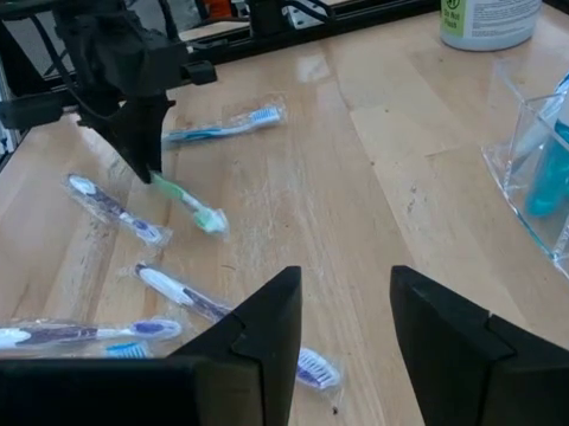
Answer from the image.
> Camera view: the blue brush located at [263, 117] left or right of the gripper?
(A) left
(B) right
(A)
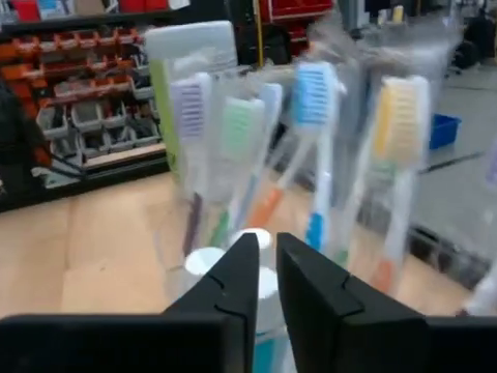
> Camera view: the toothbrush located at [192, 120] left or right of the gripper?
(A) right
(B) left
(B)
